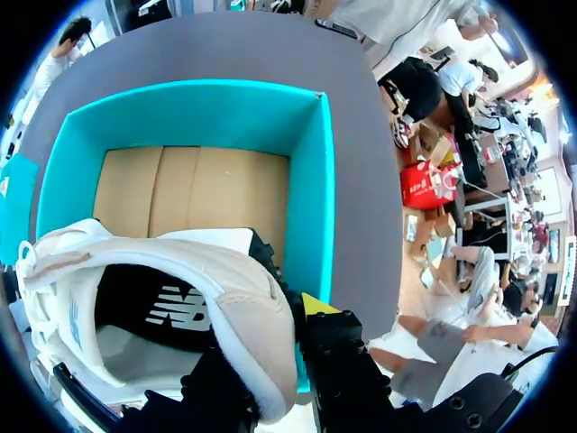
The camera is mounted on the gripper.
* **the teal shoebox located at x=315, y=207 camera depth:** 169 millimetres
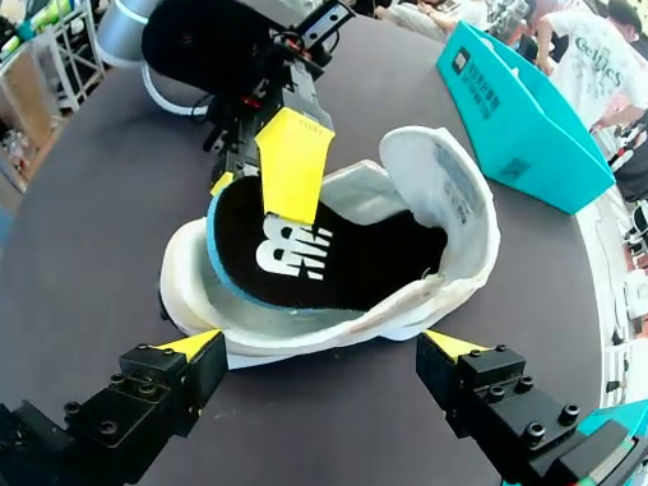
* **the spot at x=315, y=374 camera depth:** 195 millimetres
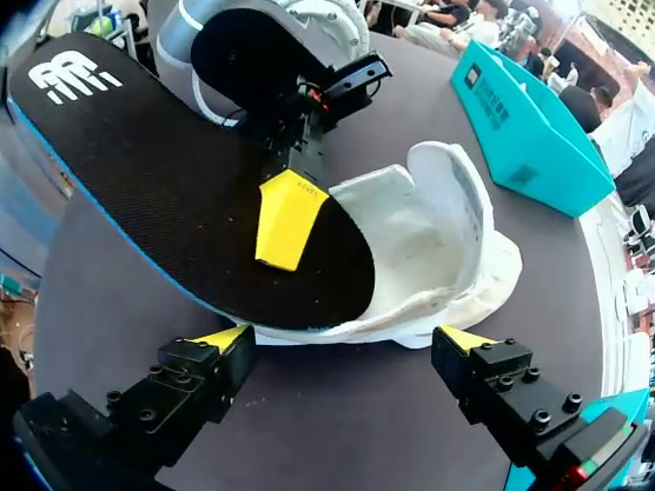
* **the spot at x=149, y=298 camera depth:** 190 millimetres
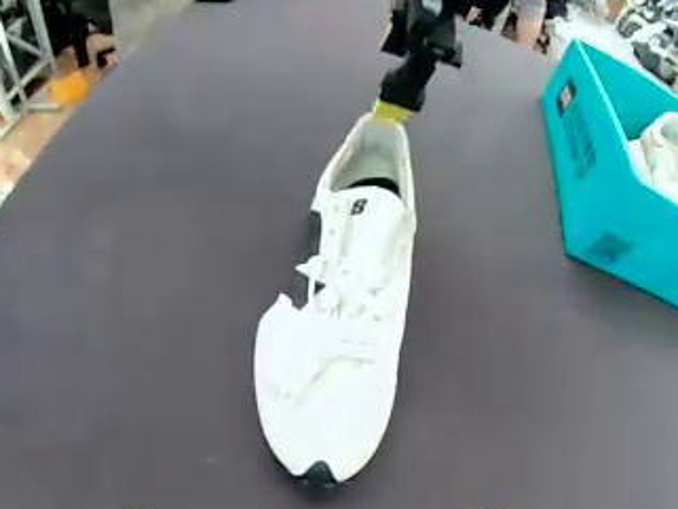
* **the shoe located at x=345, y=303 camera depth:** 299 millimetres
